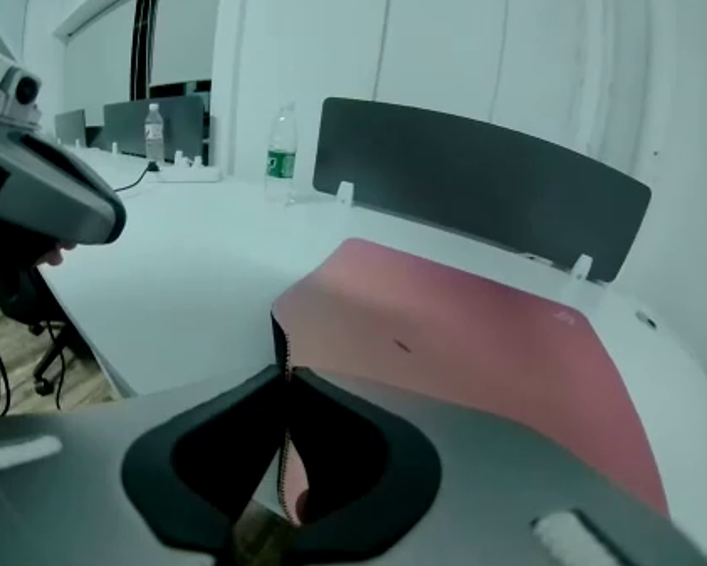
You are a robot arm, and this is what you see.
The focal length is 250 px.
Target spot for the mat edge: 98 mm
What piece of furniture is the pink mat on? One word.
Table
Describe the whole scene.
A black-tipped gripper is at the edge of a pink mat on a white table. Plastic bottles and dark divider panels stand further back, near a pale wall. Another gripper-like device with a small camera is visible at the left.
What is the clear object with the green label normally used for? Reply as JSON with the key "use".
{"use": "holding drinks"}
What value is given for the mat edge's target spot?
98 mm
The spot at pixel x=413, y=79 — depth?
0.534 m.
